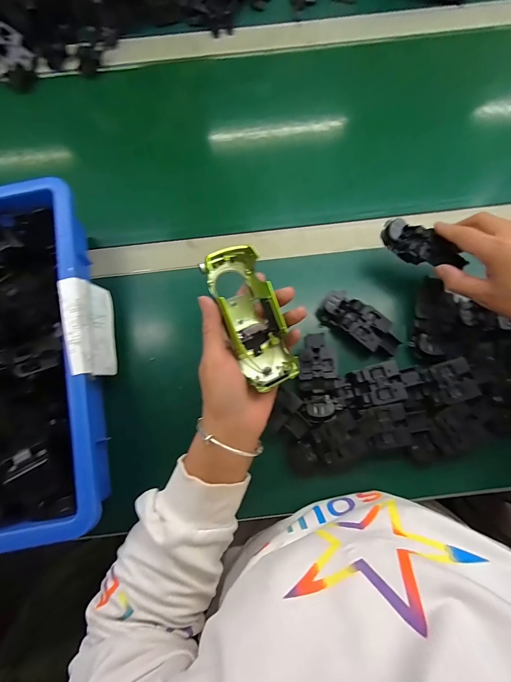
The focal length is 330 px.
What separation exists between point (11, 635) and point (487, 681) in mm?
1182

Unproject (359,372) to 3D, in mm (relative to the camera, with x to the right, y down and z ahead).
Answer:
(116, 35, 366)

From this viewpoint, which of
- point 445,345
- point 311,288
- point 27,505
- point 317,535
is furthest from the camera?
point 311,288

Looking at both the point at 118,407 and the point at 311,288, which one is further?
the point at 311,288

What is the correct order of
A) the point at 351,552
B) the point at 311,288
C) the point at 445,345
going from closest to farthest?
1. the point at 351,552
2. the point at 445,345
3. the point at 311,288

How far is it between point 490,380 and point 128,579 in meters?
0.403

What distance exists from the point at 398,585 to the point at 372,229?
1.271 feet

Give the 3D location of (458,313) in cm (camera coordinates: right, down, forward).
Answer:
(23.4, -3.2, 37.6)

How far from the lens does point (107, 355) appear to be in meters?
0.365

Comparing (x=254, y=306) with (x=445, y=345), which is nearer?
(x=254, y=306)

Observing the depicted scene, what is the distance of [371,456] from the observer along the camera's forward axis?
35.8 centimetres

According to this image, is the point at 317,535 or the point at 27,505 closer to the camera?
the point at 317,535

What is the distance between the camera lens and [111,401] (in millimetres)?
386

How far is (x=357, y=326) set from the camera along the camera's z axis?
0.374 m

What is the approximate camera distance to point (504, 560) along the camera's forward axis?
0.221m

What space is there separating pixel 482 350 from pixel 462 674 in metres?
0.298

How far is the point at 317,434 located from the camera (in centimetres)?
35.0

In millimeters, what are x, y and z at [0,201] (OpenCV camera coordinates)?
(-281, -154, 361)

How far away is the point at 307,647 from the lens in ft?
0.621

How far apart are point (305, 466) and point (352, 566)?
4.94 inches

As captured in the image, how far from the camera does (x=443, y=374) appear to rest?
354 millimetres

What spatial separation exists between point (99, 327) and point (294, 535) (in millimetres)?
292

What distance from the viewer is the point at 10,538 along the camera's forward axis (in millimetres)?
293
